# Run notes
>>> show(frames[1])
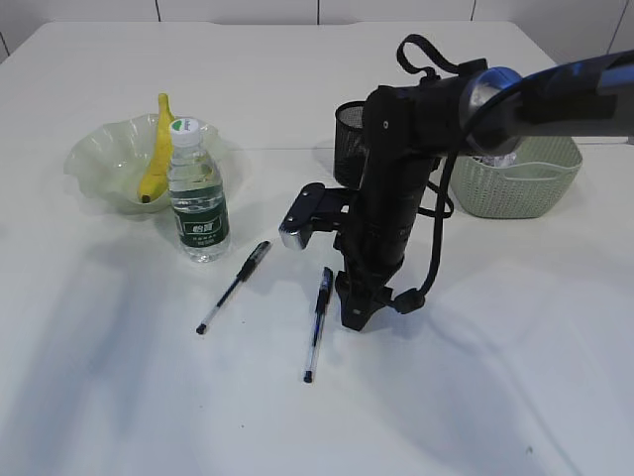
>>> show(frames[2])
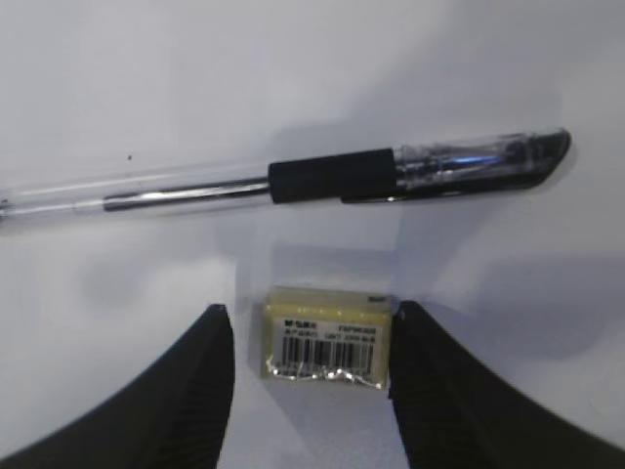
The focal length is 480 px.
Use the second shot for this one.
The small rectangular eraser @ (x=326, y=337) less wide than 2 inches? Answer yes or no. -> yes
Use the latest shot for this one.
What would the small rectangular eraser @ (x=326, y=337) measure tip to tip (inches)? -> 1.2
